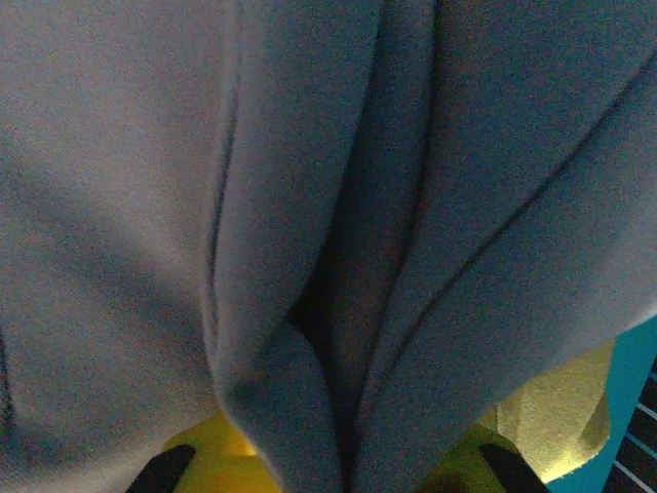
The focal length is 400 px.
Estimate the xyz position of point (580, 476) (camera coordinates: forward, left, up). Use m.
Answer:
(0.220, -0.139, -0.125)

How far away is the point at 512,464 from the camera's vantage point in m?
0.057

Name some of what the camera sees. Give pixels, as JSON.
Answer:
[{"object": "yellowish cloth", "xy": [559, 416]}]

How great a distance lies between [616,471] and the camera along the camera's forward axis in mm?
219

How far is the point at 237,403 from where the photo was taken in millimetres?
74

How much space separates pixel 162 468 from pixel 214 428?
0.012 m

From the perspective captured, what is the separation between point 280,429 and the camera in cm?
6.7

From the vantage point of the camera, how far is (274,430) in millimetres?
67

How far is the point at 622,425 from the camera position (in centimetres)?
21.3

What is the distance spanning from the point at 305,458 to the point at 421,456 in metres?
0.017

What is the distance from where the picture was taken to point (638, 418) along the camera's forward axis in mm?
211

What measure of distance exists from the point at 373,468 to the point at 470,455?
0.049 ft

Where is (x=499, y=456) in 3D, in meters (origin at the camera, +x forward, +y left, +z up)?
(0.059, -0.025, -0.031)

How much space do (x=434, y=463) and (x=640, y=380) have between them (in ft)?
0.686

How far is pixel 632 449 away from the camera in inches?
8.40
